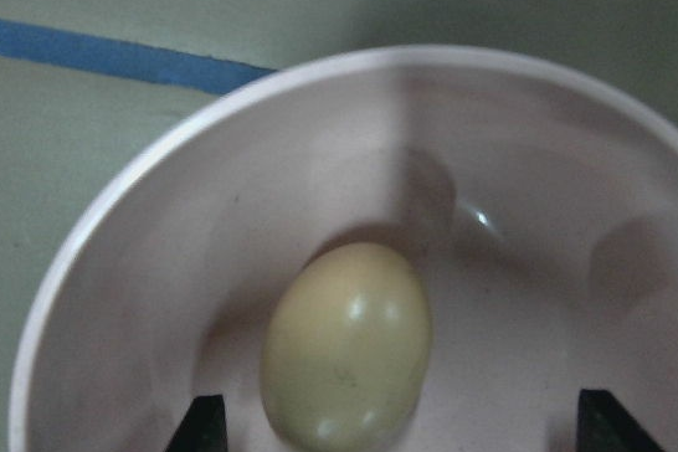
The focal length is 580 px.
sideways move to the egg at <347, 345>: 1.3 cm left
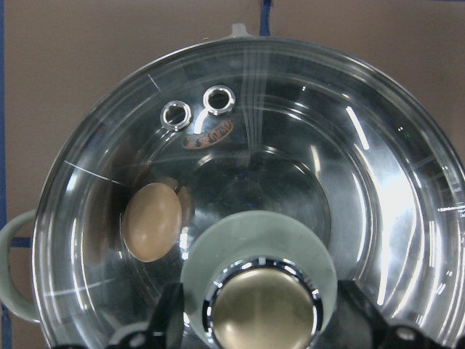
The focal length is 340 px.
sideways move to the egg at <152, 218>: 7.0 cm left
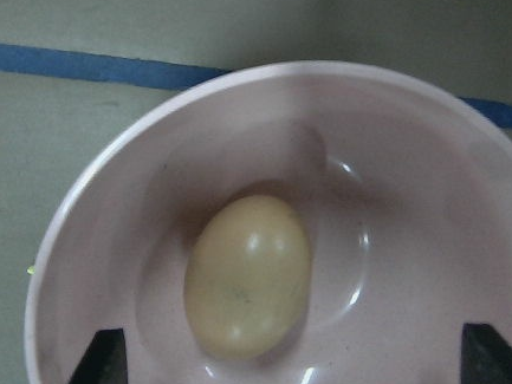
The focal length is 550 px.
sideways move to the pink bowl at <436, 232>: 5.2 cm right
